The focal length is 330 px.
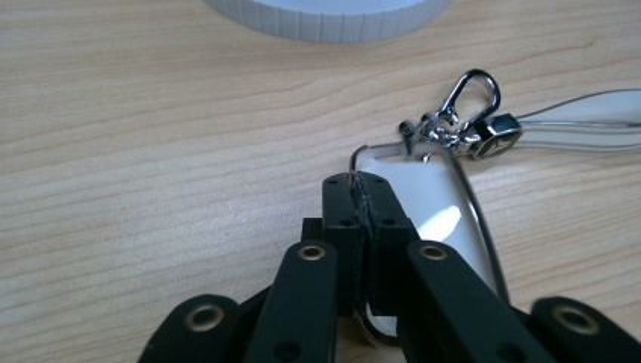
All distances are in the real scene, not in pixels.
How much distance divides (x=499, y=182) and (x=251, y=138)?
0.334 ft

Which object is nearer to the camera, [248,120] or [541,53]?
[248,120]

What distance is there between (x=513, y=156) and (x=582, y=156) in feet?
0.104

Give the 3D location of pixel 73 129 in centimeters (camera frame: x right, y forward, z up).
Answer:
(-10.0, 13.1, 2.1)

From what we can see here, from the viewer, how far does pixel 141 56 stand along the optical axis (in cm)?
15.3

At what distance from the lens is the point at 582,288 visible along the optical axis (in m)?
0.113

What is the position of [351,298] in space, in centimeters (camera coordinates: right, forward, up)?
(0.7, 7.9, -2.8)

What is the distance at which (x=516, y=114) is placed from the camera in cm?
15.0

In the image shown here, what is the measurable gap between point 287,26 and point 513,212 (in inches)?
5.14

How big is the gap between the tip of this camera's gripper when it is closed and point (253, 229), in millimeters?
35

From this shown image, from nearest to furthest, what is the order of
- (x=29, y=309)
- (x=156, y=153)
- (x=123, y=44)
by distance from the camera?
(x=29, y=309), (x=156, y=153), (x=123, y=44)

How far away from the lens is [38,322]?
0.321 feet

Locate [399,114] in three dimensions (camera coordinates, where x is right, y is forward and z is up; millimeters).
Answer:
(35, 145, 30)

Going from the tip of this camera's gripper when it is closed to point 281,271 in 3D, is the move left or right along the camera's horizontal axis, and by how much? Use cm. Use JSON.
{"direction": "left", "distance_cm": 1.7}

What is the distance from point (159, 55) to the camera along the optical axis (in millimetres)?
154

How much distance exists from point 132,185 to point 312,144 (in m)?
0.070

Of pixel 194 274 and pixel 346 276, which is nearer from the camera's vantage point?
pixel 346 276

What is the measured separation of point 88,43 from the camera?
0.155 m

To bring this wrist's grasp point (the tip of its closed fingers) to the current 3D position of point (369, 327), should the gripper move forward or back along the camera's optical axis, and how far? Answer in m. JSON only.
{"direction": "back", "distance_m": 0.030}

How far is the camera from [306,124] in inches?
5.50

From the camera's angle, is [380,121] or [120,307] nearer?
[120,307]

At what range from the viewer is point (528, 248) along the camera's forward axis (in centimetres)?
11.9

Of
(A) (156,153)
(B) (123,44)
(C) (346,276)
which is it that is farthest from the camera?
(B) (123,44)

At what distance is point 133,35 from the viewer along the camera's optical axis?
159 mm

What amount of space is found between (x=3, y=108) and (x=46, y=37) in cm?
4.4

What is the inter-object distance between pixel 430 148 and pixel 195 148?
0.090 meters

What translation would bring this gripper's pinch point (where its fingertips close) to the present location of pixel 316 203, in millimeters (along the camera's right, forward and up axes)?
(-11, 8, -1)
